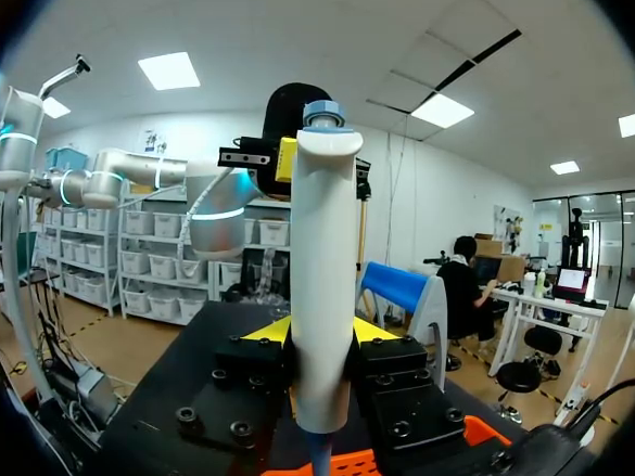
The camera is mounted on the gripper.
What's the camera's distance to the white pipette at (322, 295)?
82 mm
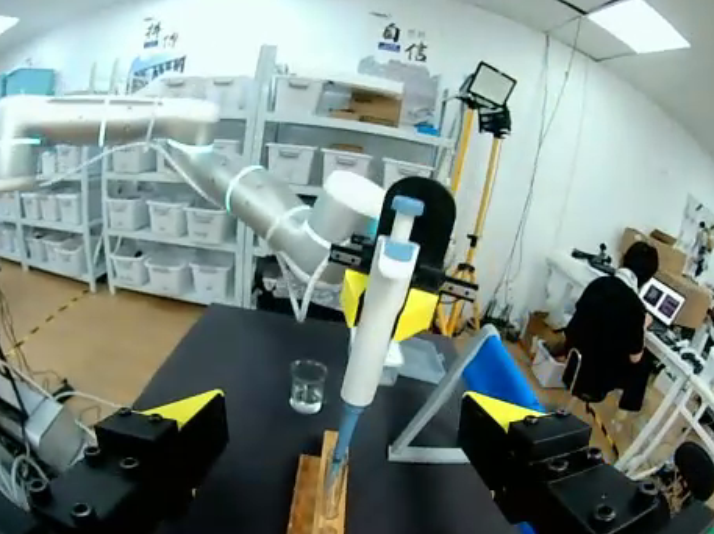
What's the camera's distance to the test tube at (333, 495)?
281 mm
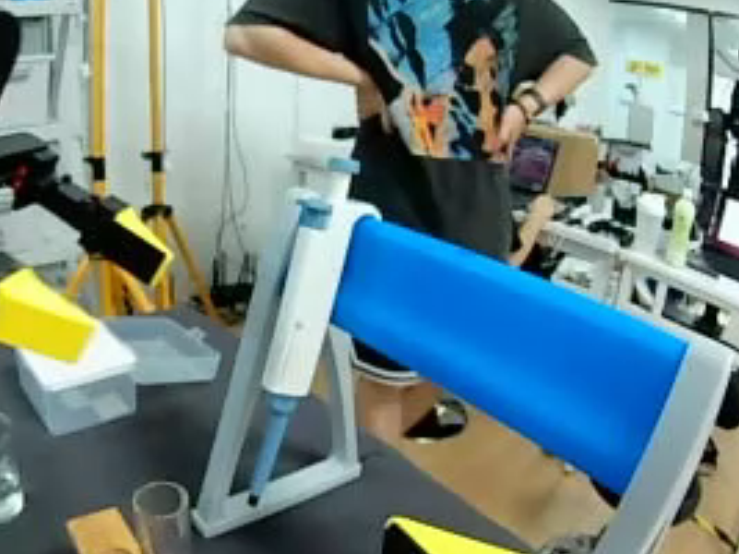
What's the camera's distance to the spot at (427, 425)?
2017 mm
